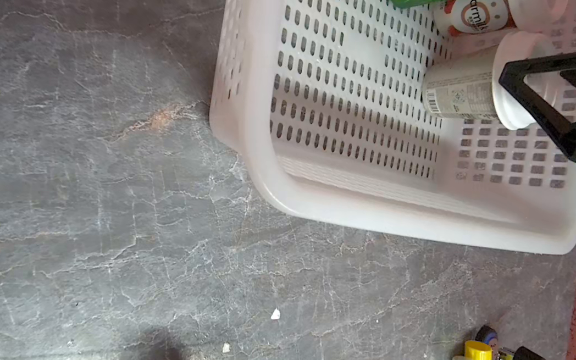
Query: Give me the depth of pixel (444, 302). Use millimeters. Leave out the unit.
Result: 457
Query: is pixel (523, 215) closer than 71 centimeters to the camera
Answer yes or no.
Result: Yes
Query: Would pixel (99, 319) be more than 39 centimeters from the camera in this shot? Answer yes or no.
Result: No
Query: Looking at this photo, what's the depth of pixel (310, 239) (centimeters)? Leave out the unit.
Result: 31.7
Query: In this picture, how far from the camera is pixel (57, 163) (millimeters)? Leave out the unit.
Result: 186
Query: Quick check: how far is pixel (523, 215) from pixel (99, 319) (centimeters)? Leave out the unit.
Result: 35.8
